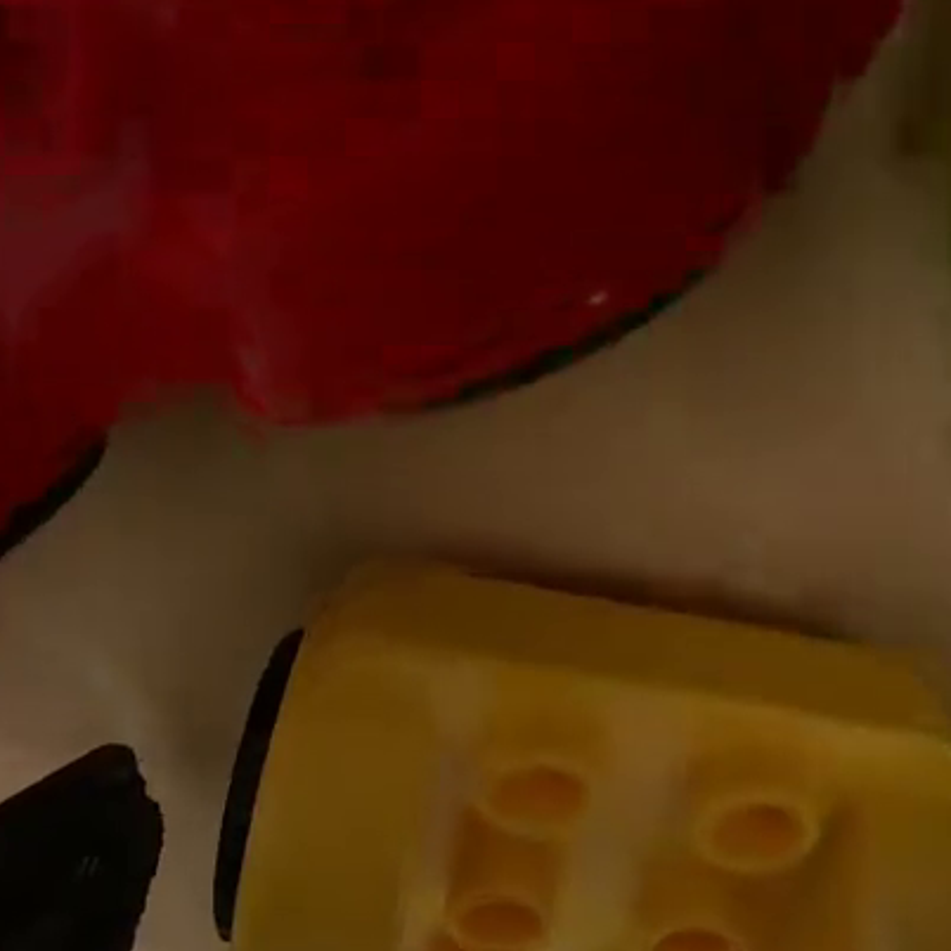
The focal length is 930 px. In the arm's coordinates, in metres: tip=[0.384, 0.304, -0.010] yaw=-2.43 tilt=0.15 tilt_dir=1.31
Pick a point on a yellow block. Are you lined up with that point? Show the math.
Yellow block: pixel (618, 838)
Spot straight below the gripper: (559, 803)
Gap right in the image: about 0.006 m
Gap up in the image: about 0.017 m (measured parallel to the ground, though from here the point appears below the landing spot)
Image right, in the arm's axes = (cos(yaw), sin(yaw)) = (cos(-2.43), sin(-2.43)) = (-0.757, -0.653)
Image up, in the arm's axes = (-sin(yaw), cos(yaw)) = (0.653, -0.757)
Move = gap right * image right + gap up * image up = 0.006 * (-0.757, -0.653) + 0.017 * (0.653, -0.757) = (0.007, -0.017) m
Goal = tip + move = (0.384, 0.304) + (0.007, -0.017) = (0.391, 0.287) m
Distance to move = sqrt(0.007^2 + (-0.017)^2) = 0.018 m
Lined up (within 0.02 m)? 0.018 < 0.02, so yes
